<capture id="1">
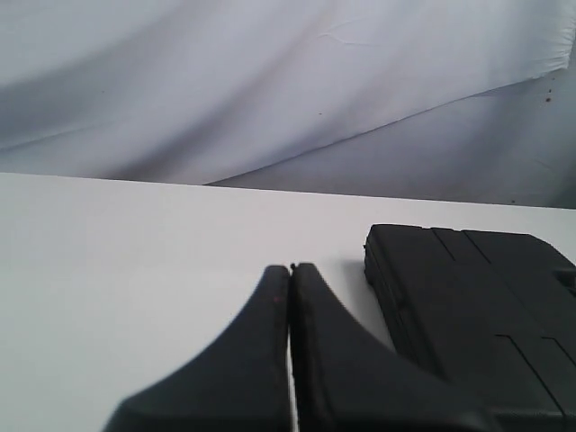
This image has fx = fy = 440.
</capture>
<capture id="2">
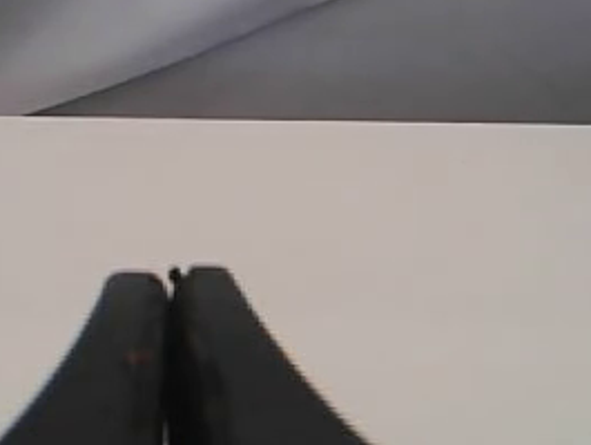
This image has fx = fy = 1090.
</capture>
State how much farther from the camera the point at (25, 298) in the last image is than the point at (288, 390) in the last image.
43.2 centimeters
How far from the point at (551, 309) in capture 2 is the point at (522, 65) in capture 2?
52.1 centimeters
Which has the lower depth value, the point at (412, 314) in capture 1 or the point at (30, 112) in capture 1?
The point at (412, 314) in capture 1
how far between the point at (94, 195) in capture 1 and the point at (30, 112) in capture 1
33.5 centimeters
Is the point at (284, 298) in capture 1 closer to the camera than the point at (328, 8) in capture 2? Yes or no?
Yes
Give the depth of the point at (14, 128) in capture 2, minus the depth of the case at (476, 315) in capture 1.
30.5 centimeters
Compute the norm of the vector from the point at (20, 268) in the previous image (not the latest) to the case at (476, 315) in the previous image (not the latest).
45.8 centimeters
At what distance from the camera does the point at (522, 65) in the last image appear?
103.8 centimeters
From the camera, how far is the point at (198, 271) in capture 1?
50.3 centimeters
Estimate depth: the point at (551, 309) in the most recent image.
55.9 centimeters
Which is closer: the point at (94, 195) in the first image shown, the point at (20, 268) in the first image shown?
The point at (20, 268) in the first image shown
